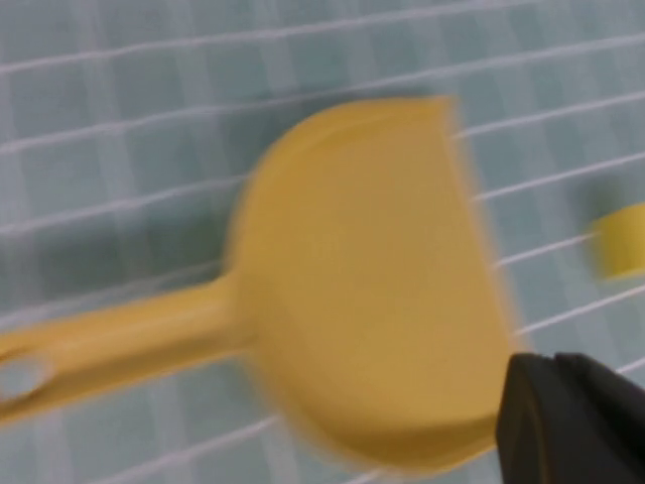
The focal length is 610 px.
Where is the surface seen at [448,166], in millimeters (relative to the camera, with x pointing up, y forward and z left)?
(52, 363, -77)

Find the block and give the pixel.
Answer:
(620,241)

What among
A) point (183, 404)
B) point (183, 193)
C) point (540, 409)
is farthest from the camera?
point (183, 193)

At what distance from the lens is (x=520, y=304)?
1.155 ft

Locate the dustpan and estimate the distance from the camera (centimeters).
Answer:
(373,283), 33.1 centimeters

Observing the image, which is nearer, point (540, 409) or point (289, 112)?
point (540, 409)

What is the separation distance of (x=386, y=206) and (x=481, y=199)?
61 mm

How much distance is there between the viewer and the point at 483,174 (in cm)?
36.8

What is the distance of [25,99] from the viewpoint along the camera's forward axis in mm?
304

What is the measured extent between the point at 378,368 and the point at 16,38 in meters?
0.250

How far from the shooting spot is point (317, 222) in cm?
33.1

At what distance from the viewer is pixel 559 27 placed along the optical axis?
41.1cm

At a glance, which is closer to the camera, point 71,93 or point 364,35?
point 71,93

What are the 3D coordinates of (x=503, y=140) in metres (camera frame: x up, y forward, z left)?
(0.071, 0.378, -0.113)

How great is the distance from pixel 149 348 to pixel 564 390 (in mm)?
191

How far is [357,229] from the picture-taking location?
0.337 m

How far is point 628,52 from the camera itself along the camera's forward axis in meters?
0.422

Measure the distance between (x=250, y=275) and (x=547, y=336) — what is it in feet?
0.570

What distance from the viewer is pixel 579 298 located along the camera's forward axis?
0.363 m
